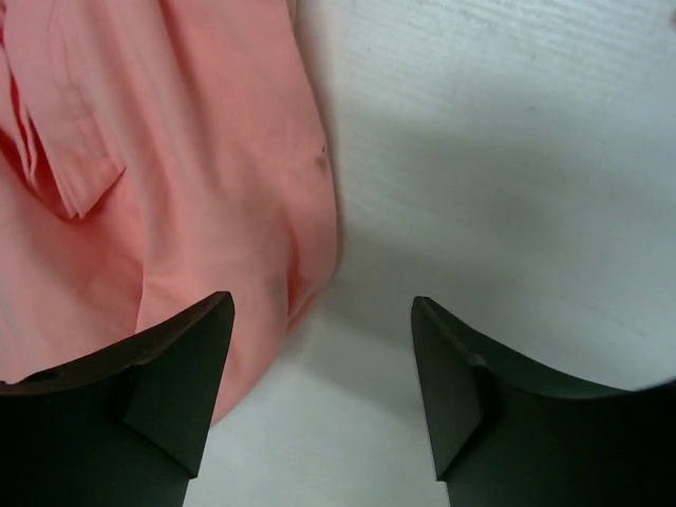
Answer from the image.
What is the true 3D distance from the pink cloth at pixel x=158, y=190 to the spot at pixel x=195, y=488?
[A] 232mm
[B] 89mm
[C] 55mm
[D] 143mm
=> A
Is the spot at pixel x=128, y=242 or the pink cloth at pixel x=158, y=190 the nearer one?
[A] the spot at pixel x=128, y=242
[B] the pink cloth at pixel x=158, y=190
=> B
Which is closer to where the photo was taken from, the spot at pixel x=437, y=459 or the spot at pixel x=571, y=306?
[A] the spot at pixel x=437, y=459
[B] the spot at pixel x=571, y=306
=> A
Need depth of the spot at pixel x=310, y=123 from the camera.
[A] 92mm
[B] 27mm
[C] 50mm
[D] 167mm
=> D
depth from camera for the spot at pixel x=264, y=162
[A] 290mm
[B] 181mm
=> B
